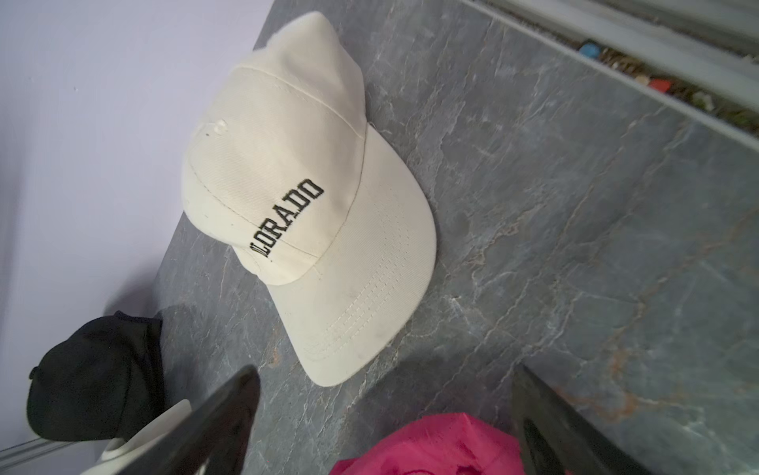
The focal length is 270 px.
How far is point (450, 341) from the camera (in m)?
0.16
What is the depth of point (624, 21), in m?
0.12
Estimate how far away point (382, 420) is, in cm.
18.2
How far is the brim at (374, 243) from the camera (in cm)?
21.0
